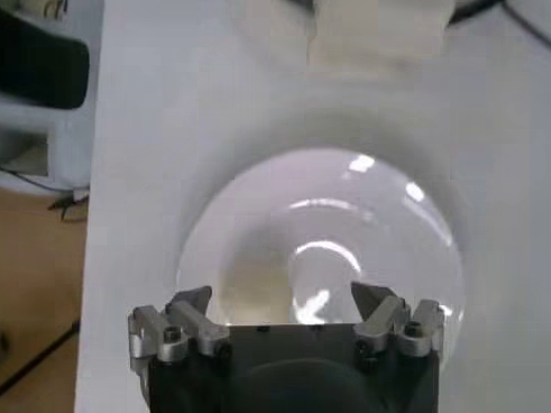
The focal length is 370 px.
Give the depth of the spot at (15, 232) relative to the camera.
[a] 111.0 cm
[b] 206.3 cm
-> a
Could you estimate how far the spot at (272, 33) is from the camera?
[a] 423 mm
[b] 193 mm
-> a
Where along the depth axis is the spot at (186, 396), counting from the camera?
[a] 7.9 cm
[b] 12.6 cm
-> b
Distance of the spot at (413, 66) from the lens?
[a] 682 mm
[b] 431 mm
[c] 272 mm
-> b
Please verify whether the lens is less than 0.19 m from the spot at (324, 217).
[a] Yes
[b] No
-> b
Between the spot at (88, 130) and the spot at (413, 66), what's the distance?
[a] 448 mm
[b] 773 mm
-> b
